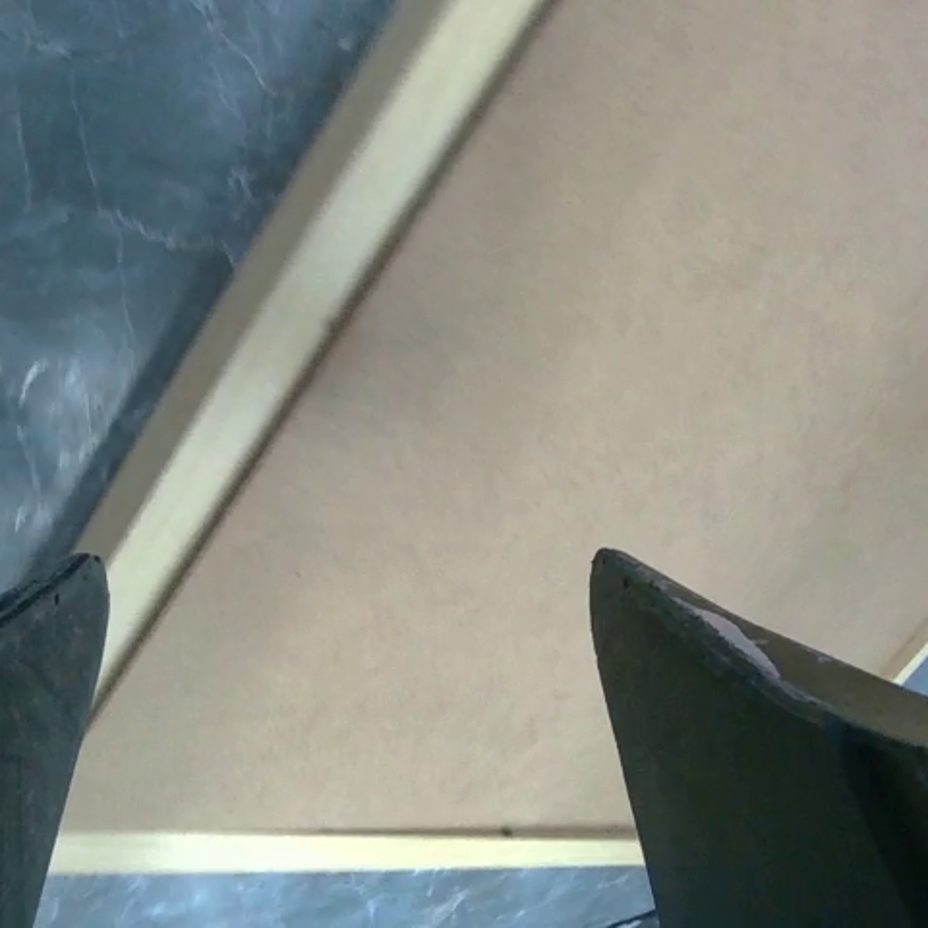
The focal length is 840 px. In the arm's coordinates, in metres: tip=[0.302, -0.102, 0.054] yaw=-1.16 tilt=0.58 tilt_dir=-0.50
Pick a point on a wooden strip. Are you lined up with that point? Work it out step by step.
Wooden strip: pixel (277, 318)
Where the gripper would land: (278, 489)
Gap right in the picture ≈ 0.003 m
Gap up in the picture ≈ 0.036 m
Picture right, in the arm's axes = (cos(yaw), sin(yaw)) = (cos(-1.16), sin(-1.16)) = (0.399, -0.917)
Picture up, in the arm's axes = (-sin(yaw), cos(yaw)) = (0.917, 0.399)
Move = gap right × picture right + gap up × picture up = 0.003 × (0.399, -0.917) + 0.036 × (0.917, 0.399) = (0.034, 0.012) m
Goal = tip + move = (0.302, -0.102) + (0.034, 0.012) = (0.336, -0.090) m
Length of the move = √(0.034² + 0.012²) = 0.036 m
Lined up (within 0.02 m)? 0.036 ≥ 0.02, so no
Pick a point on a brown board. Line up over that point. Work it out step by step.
Brown board: pixel (749, 337)
Where the gripper would land: (278, 489)
Gap right in the picture ≈ 0.130 m
Gap up in the picture ≈ 0.010 m
Picture right, in the arm's axes = (cos(yaw), sin(yaw)) = (cos(-1.16), sin(-1.16)) = (0.399, -0.917)
Picture up, in the arm's axes = (-sin(yaw), cos(yaw)) = (0.917, 0.399)
Move = gap right × picture right + gap up × picture up = 0.130 × (0.399, -0.917) + 0.010 × (0.917, 0.399) = (0.061, -0.115) m
Goal = tip + move = (0.302, -0.102) + (0.061, -0.115) = (0.363, -0.217) m
Length of the move = √(0.061² + (-0.115)²) = 0.130 m
Lined up already (within 0.02 m)? 0.130 ≥ 0.02, so no
